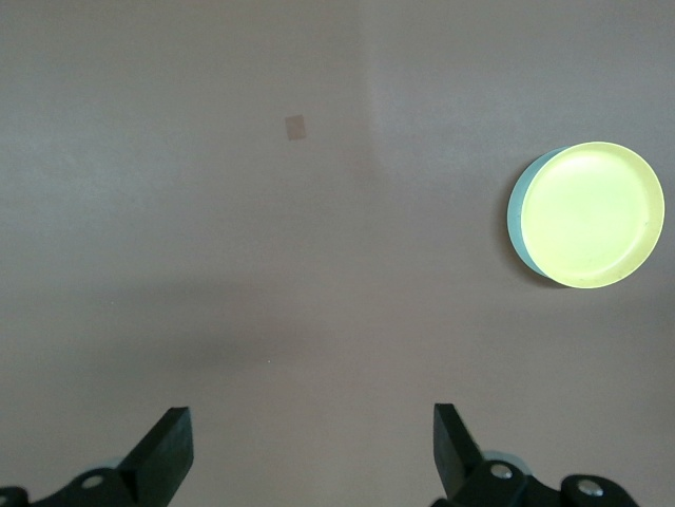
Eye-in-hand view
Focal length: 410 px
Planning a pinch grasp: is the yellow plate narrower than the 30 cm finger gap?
yes
